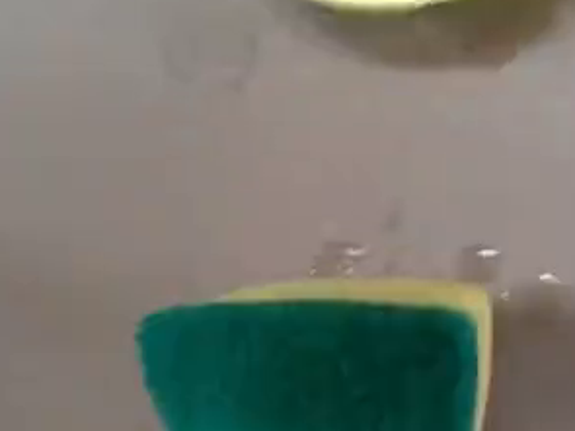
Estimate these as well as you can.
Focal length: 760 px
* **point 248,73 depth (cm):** 24.5
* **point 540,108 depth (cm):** 20.8
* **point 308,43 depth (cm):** 23.6
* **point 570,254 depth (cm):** 20.6
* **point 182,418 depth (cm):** 11.5
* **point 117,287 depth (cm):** 26.9
